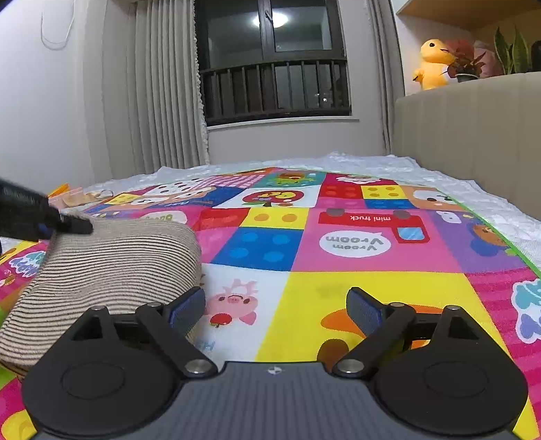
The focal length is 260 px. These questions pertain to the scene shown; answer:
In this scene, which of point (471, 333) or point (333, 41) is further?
point (333, 41)

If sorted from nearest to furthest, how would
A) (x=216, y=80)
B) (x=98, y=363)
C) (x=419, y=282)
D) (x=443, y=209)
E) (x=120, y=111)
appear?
(x=98, y=363), (x=419, y=282), (x=443, y=209), (x=120, y=111), (x=216, y=80)

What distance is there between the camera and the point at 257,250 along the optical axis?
0.31m

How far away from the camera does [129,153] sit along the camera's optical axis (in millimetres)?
2020

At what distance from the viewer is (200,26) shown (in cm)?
188.6

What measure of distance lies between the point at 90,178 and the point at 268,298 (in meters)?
1.91

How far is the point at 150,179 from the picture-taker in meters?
1.11

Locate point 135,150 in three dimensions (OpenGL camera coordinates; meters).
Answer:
(-1.249, 0.653, -2.096)

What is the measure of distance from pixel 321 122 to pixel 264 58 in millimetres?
777

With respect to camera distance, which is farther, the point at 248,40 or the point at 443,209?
the point at 248,40

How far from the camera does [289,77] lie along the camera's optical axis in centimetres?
205.0

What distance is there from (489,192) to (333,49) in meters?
1.99

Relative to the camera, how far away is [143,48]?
5.935 feet

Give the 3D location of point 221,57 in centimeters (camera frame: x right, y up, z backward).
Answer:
(-44.8, 148.9, -200.2)

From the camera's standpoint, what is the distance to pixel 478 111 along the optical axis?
50.2 cm

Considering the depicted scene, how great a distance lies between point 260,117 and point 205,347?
2209 mm

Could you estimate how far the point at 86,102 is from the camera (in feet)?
4.61

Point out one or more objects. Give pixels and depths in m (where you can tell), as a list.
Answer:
- mat (357, 283)
- yellow plush toy (432, 63): 0.912 m
- dark window (271, 65)
